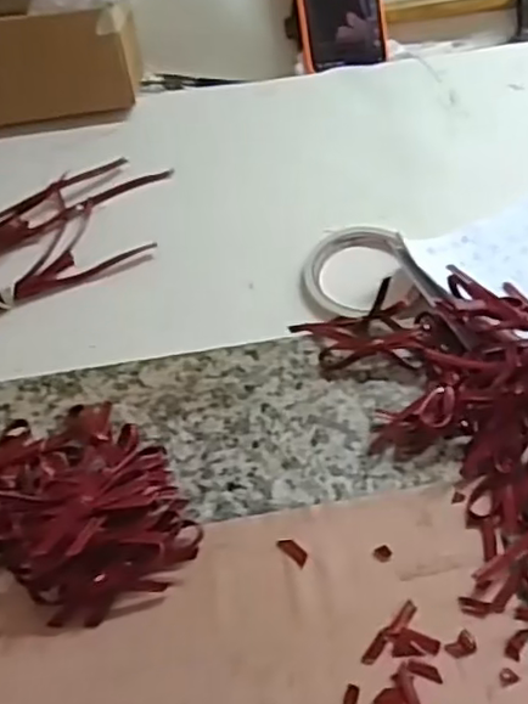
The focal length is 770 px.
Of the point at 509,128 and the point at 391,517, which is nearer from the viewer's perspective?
the point at 391,517

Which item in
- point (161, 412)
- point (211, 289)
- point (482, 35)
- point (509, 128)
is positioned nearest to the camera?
point (161, 412)

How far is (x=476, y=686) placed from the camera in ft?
1.33

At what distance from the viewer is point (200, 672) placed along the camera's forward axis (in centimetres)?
42.6

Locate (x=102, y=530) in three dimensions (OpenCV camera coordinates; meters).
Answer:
(-0.088, 0.099, 0.436)

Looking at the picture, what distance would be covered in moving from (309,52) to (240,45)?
9.6 cm

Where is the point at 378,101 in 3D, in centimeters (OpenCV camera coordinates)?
(10.5, -22.8, 68.4)

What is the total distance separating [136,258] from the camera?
61.7 cm

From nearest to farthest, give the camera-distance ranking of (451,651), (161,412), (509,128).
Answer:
(451,651) < (161,412) < (509,128)

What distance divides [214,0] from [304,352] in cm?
43.4

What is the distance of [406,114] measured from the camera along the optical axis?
2.209ft

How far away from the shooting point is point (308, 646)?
42.6cm

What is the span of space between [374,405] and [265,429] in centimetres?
7.3

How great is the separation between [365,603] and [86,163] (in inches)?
17.74

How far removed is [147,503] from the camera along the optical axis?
44.4cm

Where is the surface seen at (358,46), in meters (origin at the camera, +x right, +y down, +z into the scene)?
(0.092, -0.298, 0.736)

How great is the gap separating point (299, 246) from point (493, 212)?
160 mm

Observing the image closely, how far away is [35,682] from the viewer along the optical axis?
43.1 centimetres

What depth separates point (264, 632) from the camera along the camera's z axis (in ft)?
1.42

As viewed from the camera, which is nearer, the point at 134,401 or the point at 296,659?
the point at 296,659

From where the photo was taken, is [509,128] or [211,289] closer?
[211,289]

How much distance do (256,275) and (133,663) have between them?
0.29 m

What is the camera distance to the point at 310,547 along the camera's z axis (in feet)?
1.49
